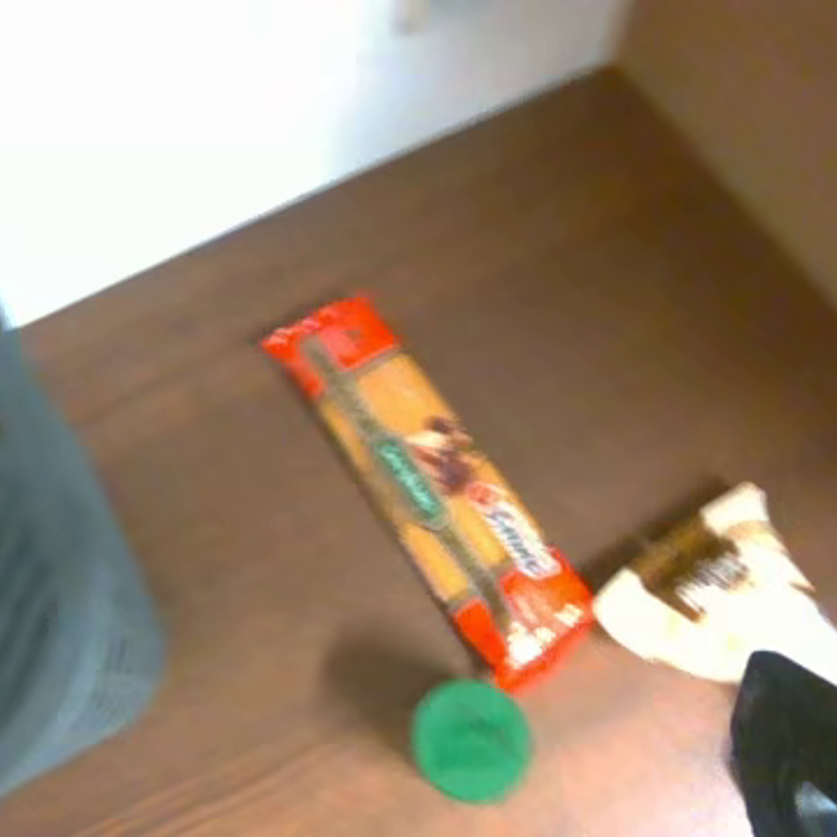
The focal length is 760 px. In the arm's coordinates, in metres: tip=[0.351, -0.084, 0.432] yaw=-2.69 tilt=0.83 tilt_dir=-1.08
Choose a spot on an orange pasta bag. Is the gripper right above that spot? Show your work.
Orange pasta bag: pixel (508, 589)
Spot straight below the gripper: (382, 729)
Offset right in the image ≈ 0.084 m
Offset up in the image ≈ 0.087 m
Image right, in the arm's axes = (cos(yaw), sin(yaw)) = (cos(-2.69), sin(-2.69)) = (-0.900, -0.436)
Image up, in the arm's axes = (-sin(yaw), cos(yaw)) = (0.436, -0.900)
Move = offset right * image right + offset up * image up = 0.084 * (-0.900, -0.436) + 0.087 * (0.436, -0.900) = (-0.038, -0.115) m
Goal = tip + move = (0.351, -0.084) + (-0.038, -0.115) = (0.313, -0.199) m
Length of the move = sqrt((-0.038)^2 + (-0.115)^2) = 0.121 m
Lined up (within 0.02 m)? 0.121 >= 0.02, so no
